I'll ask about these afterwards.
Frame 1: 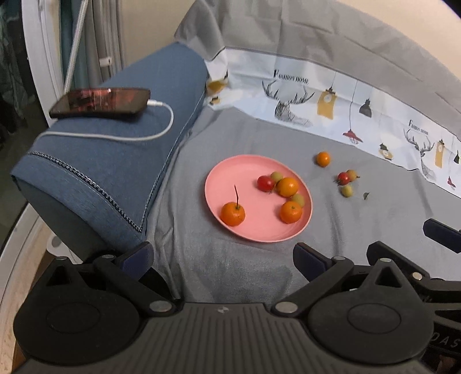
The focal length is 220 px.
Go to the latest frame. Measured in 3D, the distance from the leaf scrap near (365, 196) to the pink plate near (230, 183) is 33.1 cm.
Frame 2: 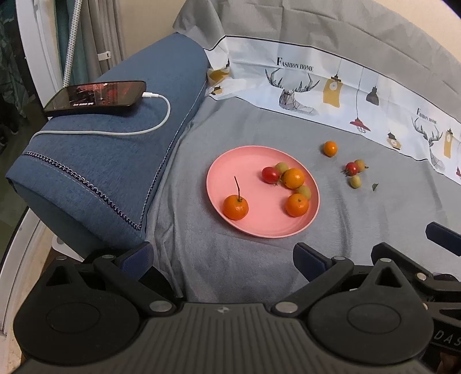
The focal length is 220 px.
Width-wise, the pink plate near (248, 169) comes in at 19.7 cm.
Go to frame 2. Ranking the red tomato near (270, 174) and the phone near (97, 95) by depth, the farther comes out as the red tomato.
